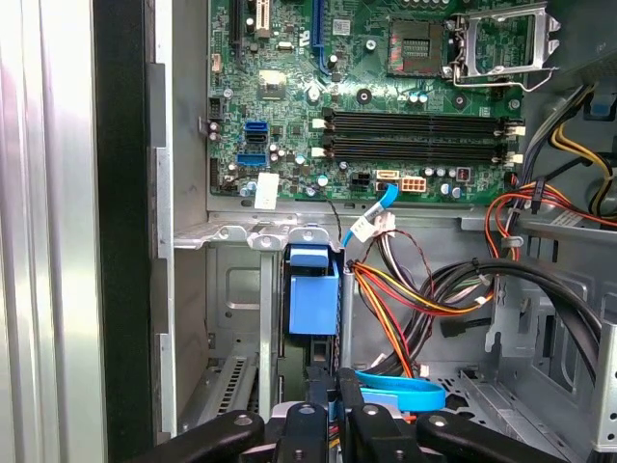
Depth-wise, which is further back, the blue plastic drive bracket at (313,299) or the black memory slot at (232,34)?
The black memory slot is further away.

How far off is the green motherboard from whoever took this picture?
Estimated at 0.294 m.

